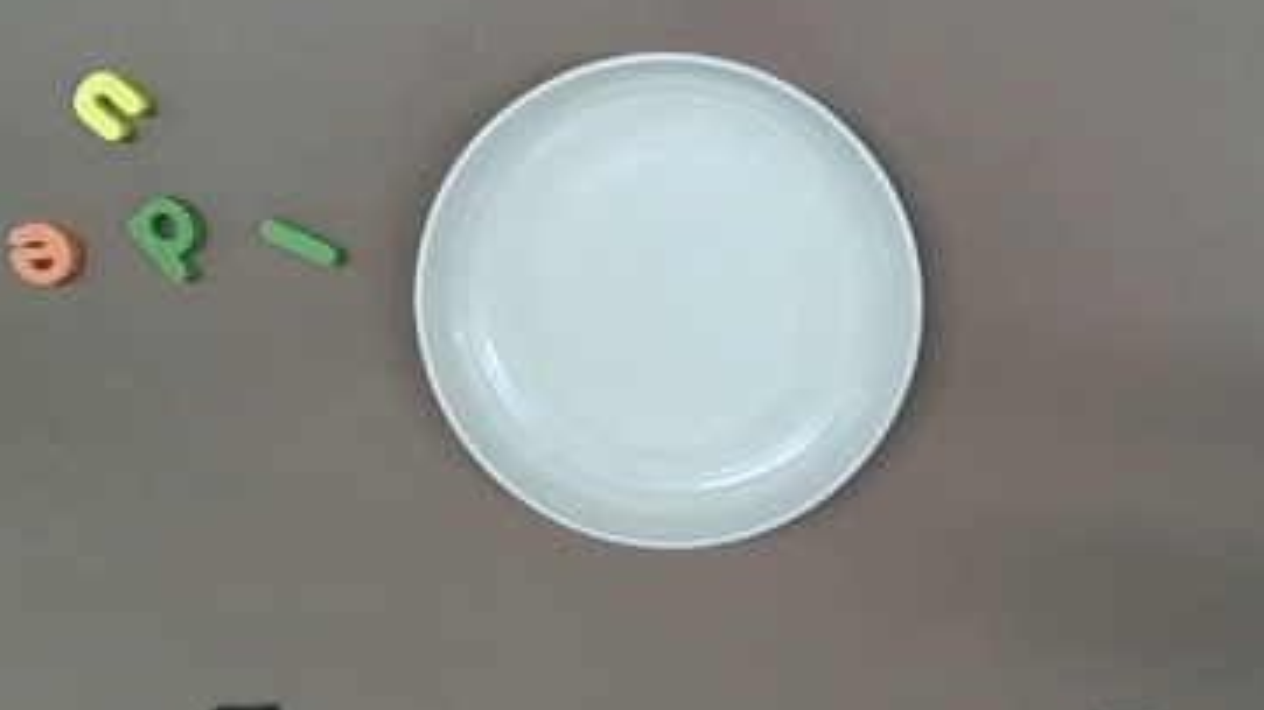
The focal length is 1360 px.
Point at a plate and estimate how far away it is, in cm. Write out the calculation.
Position in the image: (674, 292)
Opposite edges: (418, 300), (919, 300)
Size in the image = 919 − 418 = 501 px
Actual size ≈ 19.7 cm
Distance from the camera = focal length × actual size / size in the image = 1360 × 19.7 / 501 = 53.5 cm
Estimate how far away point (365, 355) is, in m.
0.563
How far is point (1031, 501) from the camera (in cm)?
56.5
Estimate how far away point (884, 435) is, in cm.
54.0
